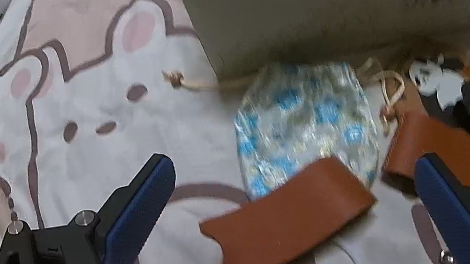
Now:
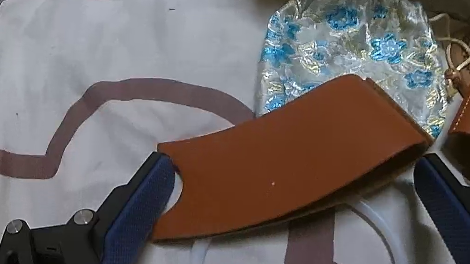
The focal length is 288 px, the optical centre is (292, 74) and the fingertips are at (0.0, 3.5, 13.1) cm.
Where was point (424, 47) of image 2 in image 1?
[355, 103]
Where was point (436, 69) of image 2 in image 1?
[366, 120]
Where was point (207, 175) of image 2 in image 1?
[234, 241]
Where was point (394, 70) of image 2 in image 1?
[335, 129]
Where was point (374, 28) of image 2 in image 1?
[313, 97]
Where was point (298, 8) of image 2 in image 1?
[252, 102]
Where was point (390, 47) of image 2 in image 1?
[329, 109]
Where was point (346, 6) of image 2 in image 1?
[287, 88]
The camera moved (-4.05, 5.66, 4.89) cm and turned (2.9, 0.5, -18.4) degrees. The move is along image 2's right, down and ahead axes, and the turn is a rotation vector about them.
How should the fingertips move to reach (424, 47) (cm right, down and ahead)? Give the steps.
Same point in image 1: (355, 103)
Lens distortion: large, but it mostly cancels out here
Without the rotation = (355, 103) rotated by (-2.9, -0.5, 18.4) degrees = (338, 136)
Disparity in y = 136 − 47 = 89 px
Pixels from centre = 136 − 74 = 62 px
Depth = (focal length × move down − pixels from centre × move ahead) ÷ disparity = (288 × 5.66 − 62 × 4.89) ÷ 89 = (1630.08 − 303.18) ÷ 89 = 1326.9 ÷ 89 = 14.9 cm
Right of the camera ≈ 7.4 cm
Down from the camera ≈ -1.5 cm
From the fingertips = (right, down, depth) − fingertips = (7.4, -1.5, 14.9) − (0.0, 3.5, 13.1) = (7.4, -5.0, 1.8) cm
Between the fingers? no
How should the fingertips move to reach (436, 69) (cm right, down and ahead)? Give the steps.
Same point in image 1: (366, 120)
Lens distortion: too large to triangulate
Estimated depth ≈ 13.8 cm
Right of the camera ≈ 7.6 cm
Down from the camera ≈ -0.3 cm
From the fingertips = (right, down, depth) − fingertips = (7.6, -0.3, 13.8) − (0.0, 3.5, 13.1) = (7.6, -3.8, 0.7) cm
Between the fingers? no
